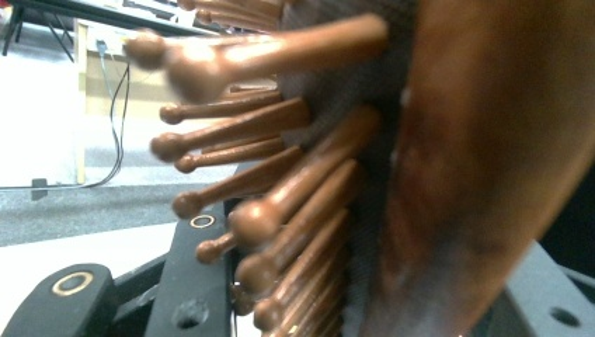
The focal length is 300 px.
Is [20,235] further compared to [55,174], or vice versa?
[55,174]

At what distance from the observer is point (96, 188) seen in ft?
4.33

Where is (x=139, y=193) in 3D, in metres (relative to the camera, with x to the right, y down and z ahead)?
(-0.716, 0.116, 1.386)

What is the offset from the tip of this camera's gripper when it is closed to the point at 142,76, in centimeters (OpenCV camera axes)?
(-63.0, -37.5, 110.7)

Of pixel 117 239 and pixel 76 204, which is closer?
pixel 117 239

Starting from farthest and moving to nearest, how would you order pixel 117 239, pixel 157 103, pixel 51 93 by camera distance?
pixel 51 93 > pixel 157 103 > pixel 117 239

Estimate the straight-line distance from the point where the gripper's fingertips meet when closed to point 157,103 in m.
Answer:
1.37

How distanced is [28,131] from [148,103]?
81.3 cm

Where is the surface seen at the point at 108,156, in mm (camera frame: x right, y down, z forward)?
(-834, -50, 1345)

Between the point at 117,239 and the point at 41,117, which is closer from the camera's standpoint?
the point at 117,239

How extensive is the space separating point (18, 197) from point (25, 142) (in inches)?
18.65

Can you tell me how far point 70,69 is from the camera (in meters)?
2.41

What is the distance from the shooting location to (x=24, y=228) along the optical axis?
1049mm

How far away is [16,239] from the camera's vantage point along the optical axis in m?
1.00

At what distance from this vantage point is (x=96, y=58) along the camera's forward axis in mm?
1122

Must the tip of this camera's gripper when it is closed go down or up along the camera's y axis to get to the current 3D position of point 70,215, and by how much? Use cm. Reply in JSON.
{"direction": "down", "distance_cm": 17.6}

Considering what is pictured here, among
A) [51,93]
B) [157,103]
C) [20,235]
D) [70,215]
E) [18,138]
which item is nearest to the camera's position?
[20,235]

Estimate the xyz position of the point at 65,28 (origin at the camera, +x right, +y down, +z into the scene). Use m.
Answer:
(-2.013, -1.212, 2.627)

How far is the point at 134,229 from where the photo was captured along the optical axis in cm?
37.4

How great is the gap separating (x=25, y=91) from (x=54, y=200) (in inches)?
47.31

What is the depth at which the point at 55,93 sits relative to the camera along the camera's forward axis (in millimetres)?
2007

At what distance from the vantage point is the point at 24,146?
144.3cm

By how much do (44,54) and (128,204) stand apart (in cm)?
216.9

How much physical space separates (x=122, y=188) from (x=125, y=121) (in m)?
0.31

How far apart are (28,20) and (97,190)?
230.4cm

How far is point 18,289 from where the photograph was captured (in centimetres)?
27.1
